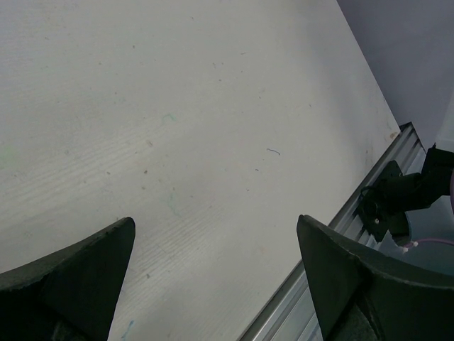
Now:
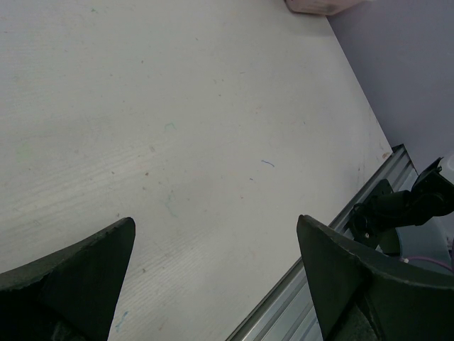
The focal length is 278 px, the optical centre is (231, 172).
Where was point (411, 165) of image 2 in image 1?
[419, 144]
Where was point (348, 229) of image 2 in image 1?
[357, 216]
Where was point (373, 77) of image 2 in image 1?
[380, 52]
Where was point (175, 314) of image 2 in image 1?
[183, 318]
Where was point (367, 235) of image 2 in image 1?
[376, 221]
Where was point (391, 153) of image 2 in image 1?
[399, 132]
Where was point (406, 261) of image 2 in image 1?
[416, 244]
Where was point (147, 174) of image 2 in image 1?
[145, 172]
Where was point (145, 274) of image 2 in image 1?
[149, 280]
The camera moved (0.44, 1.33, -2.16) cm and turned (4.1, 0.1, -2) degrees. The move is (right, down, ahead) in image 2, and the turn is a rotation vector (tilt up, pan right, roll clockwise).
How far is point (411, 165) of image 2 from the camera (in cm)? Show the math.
In image 1: (419, 144)
Lens distortion: small
Without the rotation = (419, 144) rotated by (-4.1, -0.1, 2) degrees = (418, 171)
Shift in x = 418 − 411 = 7 px, too small to triangulate
Depth ≈ 71.6 cm
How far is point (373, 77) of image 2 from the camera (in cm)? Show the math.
In image 1: (380, 52)
Lens distortion: small
Without the rotation = (380, 52) rotated by (-4.1, -0.1, 2) degrees = (379, 80)
Shift in x = 379 − 373 = 6 px, too small to triangulate
Depth ≈ 70.6 cm
